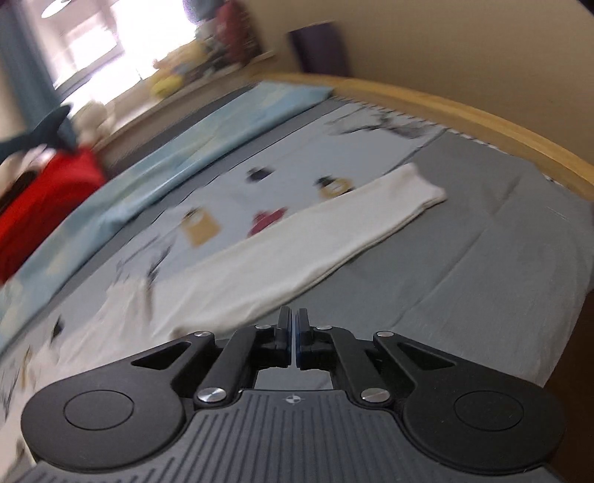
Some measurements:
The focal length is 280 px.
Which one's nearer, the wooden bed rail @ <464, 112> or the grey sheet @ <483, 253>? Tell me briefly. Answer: Pretty sure it's the grey sheet.
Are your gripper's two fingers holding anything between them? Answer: No, nothing is held
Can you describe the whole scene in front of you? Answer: You are looking over a bed with a grey sheet and a wooden edge along its far side. A white blanket with printed figures is spread across it and partly folded over, with a light blue strip of fabric beyond. To the left are a red item and some soft-looking things near a bright window, and your black gripper is in the foreground.
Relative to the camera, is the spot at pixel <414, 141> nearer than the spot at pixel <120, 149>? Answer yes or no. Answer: yes
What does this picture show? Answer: It shows a black robot gripper in front of a bed with grey bedding and a partly folded white printed blanket, near a bright window.
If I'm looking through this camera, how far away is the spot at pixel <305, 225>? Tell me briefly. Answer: About 0.436 m.
